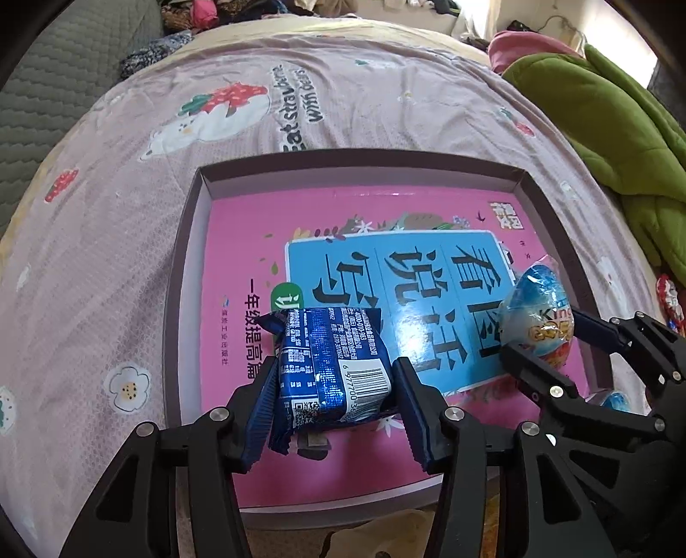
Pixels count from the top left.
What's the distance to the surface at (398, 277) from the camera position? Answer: 167 mm
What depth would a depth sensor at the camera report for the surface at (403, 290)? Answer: 163 mm
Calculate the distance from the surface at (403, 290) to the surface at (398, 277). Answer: 9 mm
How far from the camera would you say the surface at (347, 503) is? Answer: 107 mm
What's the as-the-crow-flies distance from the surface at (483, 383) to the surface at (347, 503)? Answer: 108 mm
